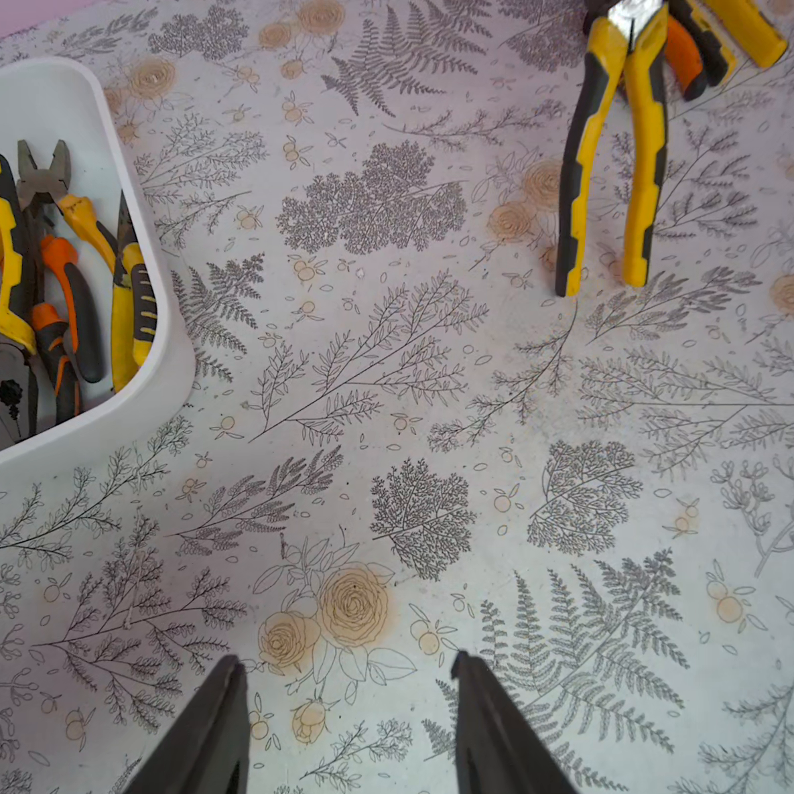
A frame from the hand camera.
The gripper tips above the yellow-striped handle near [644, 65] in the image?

No.

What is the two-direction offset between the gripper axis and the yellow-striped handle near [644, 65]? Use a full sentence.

In the tool frame, pointing the fingers straight at the yellow-striped handle near [644, 65] calls for a shift of 120 mm right and 127 mm up.

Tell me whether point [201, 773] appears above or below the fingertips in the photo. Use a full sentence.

Point [201, 773] appears below the fingertips in the photo.

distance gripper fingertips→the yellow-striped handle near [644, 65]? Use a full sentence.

Measured at the fingertips, my distance to the yellow-striped handle near [644, 65] is 246 mm.

